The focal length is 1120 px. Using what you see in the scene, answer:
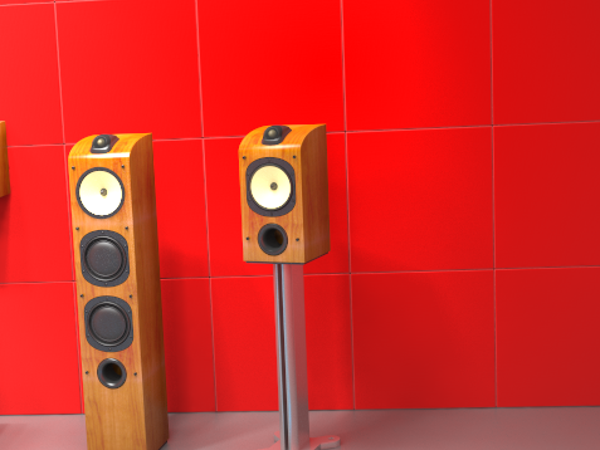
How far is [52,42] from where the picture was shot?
3882mm

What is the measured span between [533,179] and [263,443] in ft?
4.24

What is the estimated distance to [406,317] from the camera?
3989mm

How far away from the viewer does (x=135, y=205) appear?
11.3ft

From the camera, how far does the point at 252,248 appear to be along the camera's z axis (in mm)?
3435

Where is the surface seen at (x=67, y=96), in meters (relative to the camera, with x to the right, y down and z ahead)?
(-0.83, -0.46, 3.91)

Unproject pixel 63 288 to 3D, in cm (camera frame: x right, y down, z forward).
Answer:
(-86, 23, 400)

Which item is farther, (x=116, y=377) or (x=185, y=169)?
(x=185, y=169)

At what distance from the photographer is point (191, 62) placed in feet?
12.7

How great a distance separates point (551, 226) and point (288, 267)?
3.35 feet

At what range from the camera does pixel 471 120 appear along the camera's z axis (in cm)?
389

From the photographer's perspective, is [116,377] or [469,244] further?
[469,244]

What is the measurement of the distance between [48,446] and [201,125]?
1.23 m

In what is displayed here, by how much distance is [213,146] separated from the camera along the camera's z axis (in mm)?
3919

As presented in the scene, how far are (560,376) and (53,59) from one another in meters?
2.11

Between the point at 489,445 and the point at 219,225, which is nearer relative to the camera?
the point at 489,445

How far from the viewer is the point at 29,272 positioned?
157 inches

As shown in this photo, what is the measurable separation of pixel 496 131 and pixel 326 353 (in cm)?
98

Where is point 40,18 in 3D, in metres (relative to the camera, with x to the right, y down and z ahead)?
(-0.91, -0.73, 3.87)

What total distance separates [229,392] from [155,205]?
2.71ft

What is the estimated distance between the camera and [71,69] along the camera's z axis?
3895 millimetres
